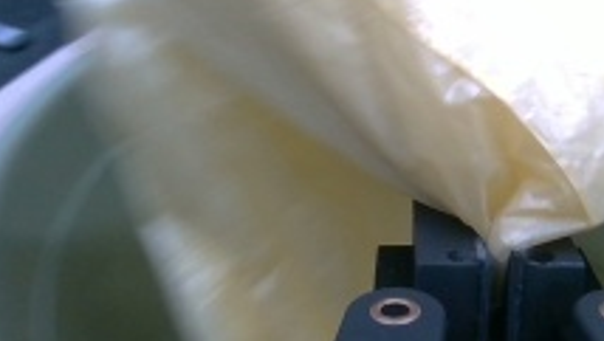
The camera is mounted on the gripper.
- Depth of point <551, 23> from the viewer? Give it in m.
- 0.084m.
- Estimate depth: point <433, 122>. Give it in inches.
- 3.4in.
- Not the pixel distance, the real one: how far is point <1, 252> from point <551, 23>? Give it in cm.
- 14.5cm.
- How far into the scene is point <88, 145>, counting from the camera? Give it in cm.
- 21.1cm.
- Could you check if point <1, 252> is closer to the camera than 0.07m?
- No.
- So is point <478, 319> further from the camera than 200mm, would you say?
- No.
